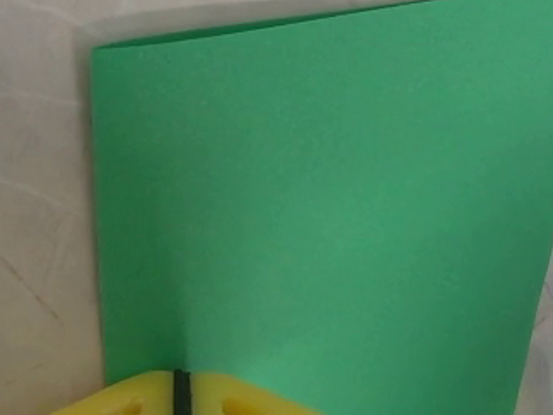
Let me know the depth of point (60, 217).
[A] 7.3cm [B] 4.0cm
A
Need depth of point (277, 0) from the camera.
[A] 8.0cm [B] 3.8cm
A
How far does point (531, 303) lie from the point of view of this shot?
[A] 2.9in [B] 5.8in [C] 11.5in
B
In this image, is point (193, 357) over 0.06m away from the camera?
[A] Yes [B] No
A
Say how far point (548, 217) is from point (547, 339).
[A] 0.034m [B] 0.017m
A
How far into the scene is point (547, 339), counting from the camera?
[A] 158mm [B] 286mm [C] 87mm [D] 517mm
A
